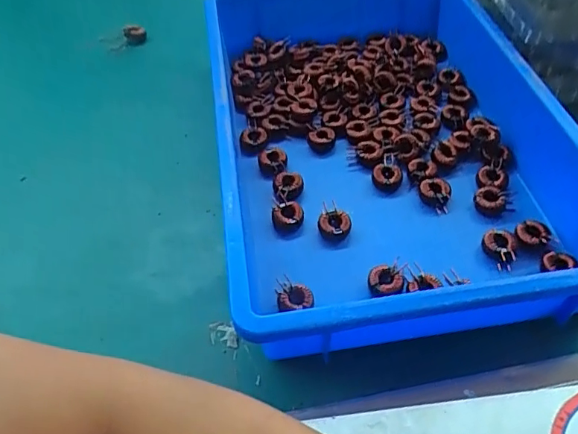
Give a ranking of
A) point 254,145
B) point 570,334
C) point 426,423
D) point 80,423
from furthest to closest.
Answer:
point 254,145 > point 570,334 > point 426,423 > point 80,423

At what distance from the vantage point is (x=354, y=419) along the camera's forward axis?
1.010ft

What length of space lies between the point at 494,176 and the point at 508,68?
100 millimetres

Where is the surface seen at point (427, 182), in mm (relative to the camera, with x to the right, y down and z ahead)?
(126, -32, 462)

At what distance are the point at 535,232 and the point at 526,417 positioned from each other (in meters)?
0.170

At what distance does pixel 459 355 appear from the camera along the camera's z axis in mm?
366

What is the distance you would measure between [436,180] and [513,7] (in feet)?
0.729

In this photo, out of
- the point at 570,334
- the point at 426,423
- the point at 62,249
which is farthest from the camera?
the point at 62,249

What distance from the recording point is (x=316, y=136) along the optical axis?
19.98 inches

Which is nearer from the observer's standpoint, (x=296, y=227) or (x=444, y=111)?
(x=296, y=227)

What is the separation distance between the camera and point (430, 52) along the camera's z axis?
1.956 ft

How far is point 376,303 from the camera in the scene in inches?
12.34

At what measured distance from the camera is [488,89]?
0.511 metres

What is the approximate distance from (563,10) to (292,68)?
0.282 m

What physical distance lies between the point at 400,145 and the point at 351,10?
27.7cm

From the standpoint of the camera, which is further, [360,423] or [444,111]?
[444,111]

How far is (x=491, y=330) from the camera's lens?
378 millimetres

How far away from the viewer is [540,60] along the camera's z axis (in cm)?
54.9

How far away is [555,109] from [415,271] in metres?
0.188

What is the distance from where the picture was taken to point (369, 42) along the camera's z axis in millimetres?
613

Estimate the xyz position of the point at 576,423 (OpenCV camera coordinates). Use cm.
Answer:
(17.0, 12.2, 30.0)

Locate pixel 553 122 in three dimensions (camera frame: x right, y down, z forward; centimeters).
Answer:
(22.0, -7.8, 42.2)

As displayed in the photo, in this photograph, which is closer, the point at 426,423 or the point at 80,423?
the point at 80,423
